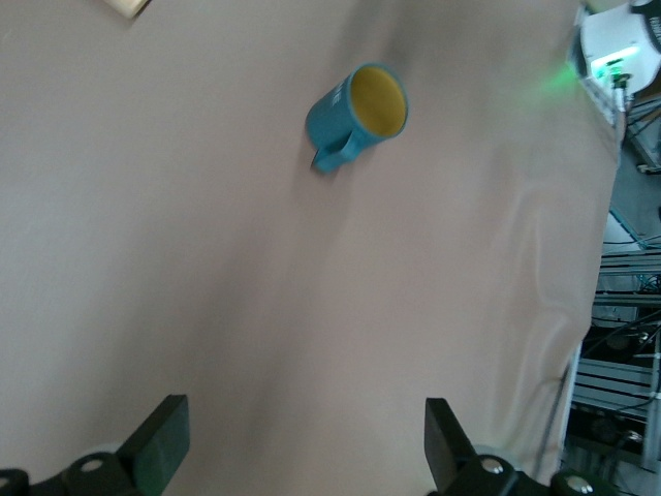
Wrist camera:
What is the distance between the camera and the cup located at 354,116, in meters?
Roughly 0.403 m
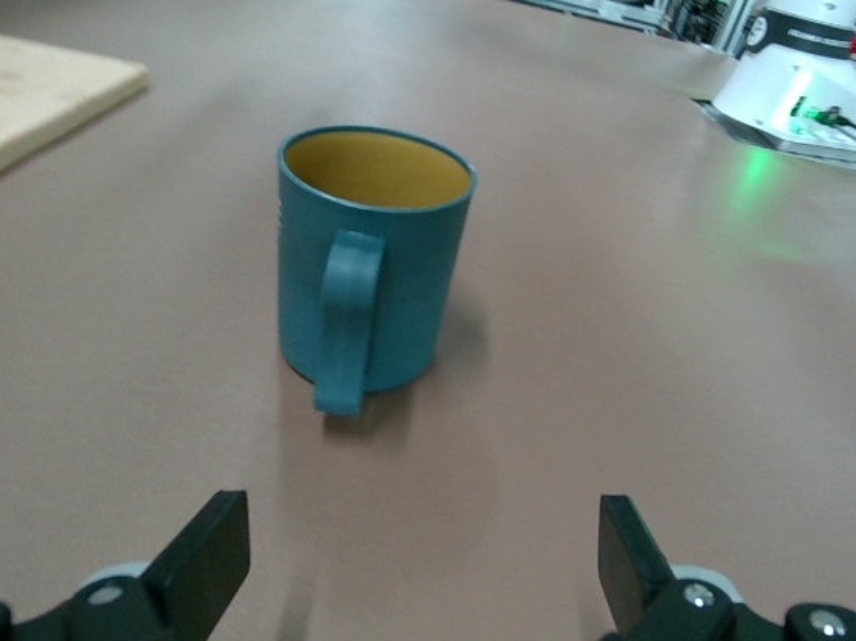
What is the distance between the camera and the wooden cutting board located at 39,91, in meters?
Roughly 0.417 m
